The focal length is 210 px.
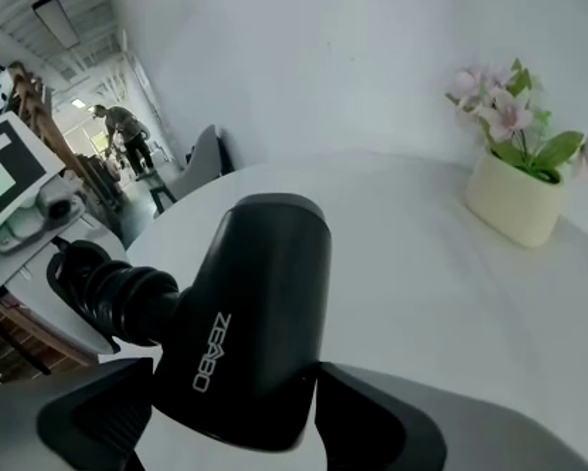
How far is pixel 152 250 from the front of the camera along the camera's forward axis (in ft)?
1.017

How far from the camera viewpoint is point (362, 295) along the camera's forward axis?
20.6 centimetres

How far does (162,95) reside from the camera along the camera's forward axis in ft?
5.719

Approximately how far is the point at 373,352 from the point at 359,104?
18.91 inches

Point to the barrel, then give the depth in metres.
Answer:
(252, 311), 0.091 metres

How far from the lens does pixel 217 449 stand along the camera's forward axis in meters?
0.104

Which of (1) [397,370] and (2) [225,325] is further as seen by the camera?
(1) [397,370]

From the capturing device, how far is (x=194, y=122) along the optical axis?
1.401 m

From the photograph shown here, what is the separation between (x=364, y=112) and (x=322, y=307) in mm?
477

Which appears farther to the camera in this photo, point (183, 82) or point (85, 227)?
point (183, 82)

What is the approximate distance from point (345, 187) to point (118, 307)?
0.345 m

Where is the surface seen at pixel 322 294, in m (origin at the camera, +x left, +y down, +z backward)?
(-0.016, 0.030, -0.111)

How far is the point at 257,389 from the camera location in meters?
0.075

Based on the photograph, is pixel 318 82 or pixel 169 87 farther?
pixel 169 87

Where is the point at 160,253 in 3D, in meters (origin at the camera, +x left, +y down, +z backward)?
(0.216, 0.027, -0.300)

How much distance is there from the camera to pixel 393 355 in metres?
0.159

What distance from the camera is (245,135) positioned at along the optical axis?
0.934 metres

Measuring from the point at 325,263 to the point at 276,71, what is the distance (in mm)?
665
